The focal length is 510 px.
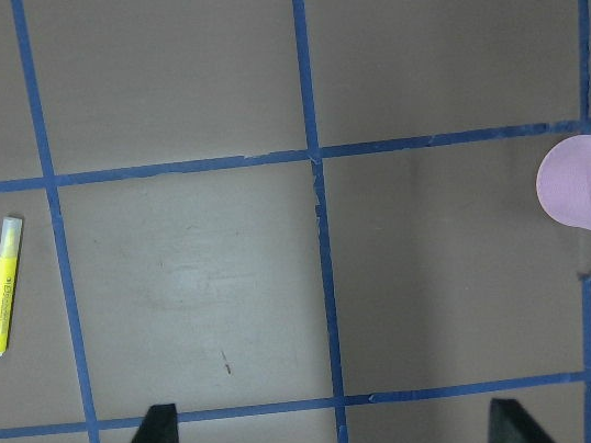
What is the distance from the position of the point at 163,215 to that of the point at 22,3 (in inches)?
8.51

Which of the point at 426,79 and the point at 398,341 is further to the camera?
the point at 398,341

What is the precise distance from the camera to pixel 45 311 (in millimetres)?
473

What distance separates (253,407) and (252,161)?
0.773ft

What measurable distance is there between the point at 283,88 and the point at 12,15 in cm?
24.2

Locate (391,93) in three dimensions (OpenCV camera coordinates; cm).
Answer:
(8.4, -11.2, 45.0)

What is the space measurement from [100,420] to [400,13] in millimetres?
468

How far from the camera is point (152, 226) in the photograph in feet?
1.522

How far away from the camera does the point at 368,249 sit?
1.537ft

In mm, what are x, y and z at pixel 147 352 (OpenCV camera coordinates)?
(-140, 125, 480)

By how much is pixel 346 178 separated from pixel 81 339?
291mm

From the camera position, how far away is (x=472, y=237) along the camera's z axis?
0.468 meters

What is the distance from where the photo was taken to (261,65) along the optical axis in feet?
1.462

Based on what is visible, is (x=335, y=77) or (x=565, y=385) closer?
(x=335, y=77)

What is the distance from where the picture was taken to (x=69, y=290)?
0.471 metres

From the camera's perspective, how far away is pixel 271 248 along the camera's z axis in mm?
468

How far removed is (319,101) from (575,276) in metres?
0.287

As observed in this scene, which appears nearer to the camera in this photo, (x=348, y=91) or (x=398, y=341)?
(x=348, y=91)

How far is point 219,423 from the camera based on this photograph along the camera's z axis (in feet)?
1.609

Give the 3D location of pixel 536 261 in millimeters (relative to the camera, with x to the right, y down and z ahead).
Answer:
(222, 37, 471)

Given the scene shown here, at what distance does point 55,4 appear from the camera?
437 mm
